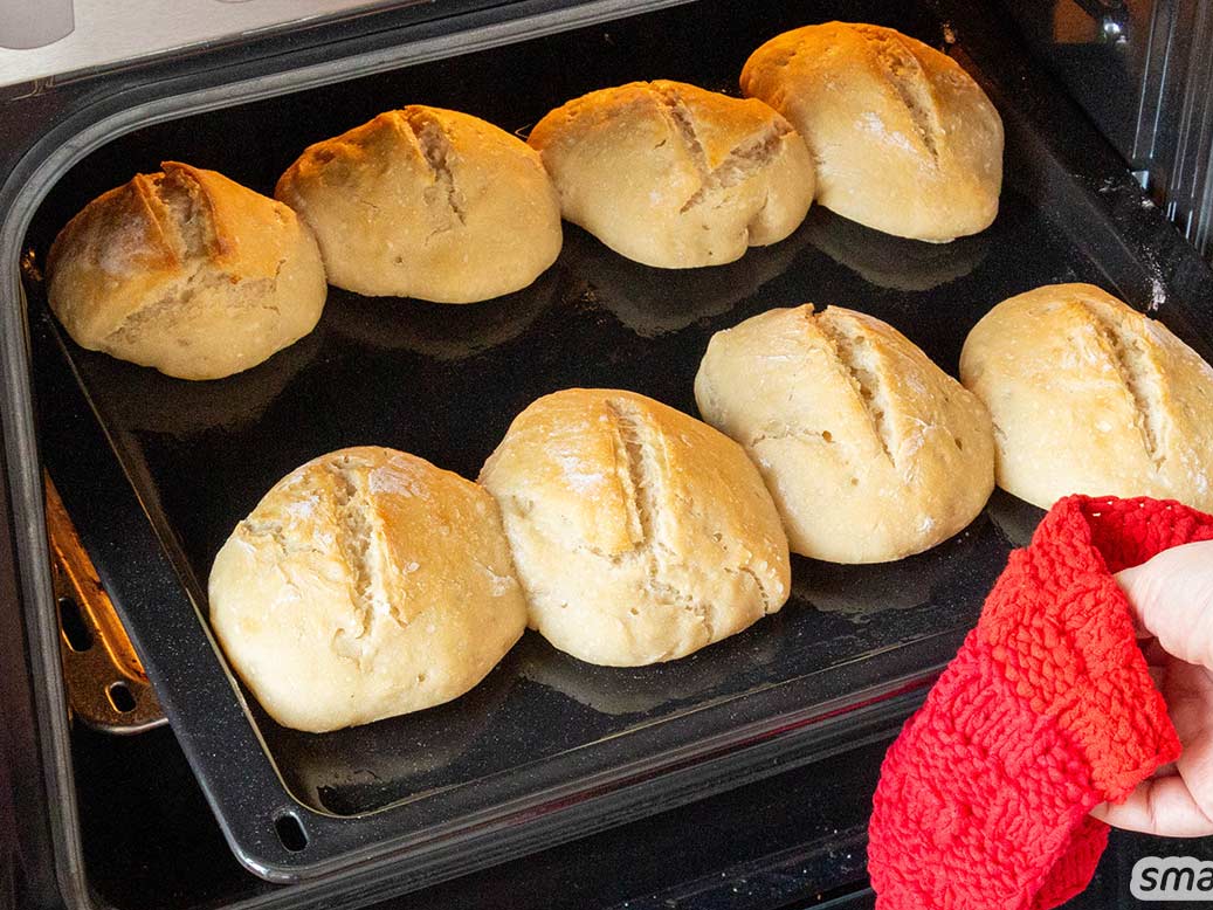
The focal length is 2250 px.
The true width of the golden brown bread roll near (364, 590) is 3.7 inches.
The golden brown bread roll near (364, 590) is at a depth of 27.5 inches.
